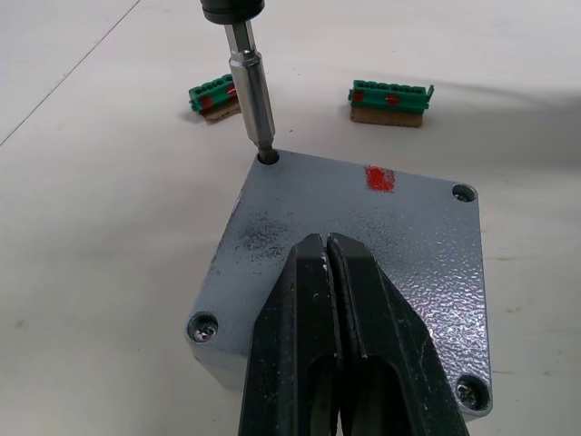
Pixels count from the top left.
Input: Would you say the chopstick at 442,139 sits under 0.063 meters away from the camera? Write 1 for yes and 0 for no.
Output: I don't see any chopstick in this image.
